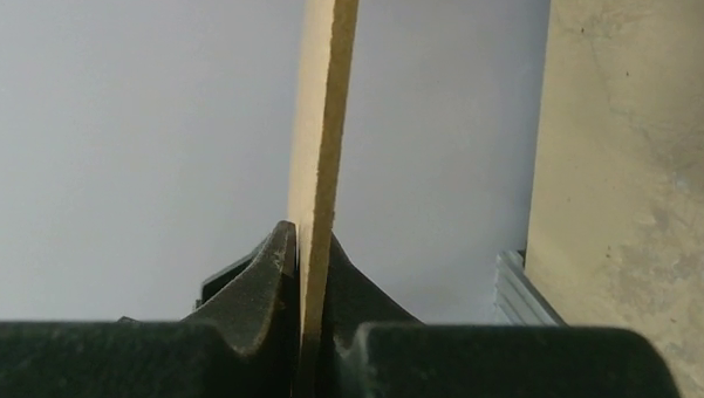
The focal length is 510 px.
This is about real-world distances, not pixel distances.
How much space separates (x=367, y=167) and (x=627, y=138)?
26.6 cm

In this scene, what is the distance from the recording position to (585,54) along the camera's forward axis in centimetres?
44.6

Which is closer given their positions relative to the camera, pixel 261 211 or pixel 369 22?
pixel 369 22

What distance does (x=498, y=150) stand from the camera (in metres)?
0.604

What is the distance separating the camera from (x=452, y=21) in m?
0.534

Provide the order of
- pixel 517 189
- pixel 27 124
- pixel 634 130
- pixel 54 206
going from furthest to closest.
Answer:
pixel 517 189, pixel 54 206, pixel 27 124, pixel 634 130

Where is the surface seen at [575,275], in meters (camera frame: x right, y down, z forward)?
(0.213, 0.073, 0.508)

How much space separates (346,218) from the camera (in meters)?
0.613

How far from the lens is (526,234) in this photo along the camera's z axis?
25.80 inches

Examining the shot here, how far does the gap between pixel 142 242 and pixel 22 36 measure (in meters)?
0.254

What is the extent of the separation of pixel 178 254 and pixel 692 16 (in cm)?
53.0

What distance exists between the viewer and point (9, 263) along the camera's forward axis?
22.36 inches

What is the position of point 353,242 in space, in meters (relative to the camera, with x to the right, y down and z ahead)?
(0.000, 0.053, 0.628)

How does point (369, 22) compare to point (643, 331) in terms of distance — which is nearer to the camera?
point (643, 331)

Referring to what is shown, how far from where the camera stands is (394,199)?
2.006ft

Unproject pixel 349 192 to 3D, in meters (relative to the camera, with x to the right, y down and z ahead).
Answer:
(-0.004, -0.008, 0.599)

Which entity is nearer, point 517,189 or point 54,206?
point 54,206

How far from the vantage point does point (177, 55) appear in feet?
1.656

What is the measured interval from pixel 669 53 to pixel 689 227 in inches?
4.64

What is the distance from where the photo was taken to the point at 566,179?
1.641ft

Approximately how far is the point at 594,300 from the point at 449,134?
0.224 metres

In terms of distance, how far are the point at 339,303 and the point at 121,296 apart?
1.976 ft

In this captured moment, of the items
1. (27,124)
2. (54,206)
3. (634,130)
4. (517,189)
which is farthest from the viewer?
(517,189)
